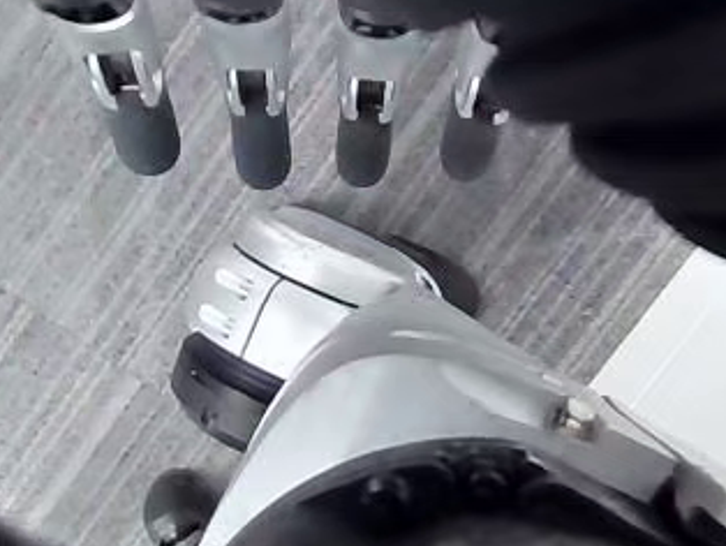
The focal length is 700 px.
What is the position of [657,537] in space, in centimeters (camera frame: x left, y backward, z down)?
(-3.8, -8.9, 3.4)

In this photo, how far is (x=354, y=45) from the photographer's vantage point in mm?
147

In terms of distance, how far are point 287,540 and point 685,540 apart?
0.169 feet

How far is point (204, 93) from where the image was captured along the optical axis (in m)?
0.586

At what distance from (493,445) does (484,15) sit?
6.4 cm

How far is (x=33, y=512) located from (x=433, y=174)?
0.455 m

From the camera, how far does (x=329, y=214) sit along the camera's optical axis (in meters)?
0.597

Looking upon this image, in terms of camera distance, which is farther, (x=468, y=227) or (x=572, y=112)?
(x=468, y=227)

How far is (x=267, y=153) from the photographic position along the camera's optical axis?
0.616ft

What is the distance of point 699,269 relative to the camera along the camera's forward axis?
60.9 cm

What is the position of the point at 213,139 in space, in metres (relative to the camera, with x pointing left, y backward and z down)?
(0.121, -0.591, -0.110)

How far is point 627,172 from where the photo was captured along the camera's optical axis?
70mm

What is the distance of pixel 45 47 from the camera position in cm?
58.5

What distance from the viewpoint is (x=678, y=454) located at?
0.389ft

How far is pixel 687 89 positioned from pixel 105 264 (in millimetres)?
602

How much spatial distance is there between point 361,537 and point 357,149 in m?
0.130

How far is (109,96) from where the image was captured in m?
0.153

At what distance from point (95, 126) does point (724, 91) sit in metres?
0.597

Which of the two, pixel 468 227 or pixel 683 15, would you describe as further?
pixel 468 227

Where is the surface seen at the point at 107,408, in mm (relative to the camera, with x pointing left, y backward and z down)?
(217, -636, 115)
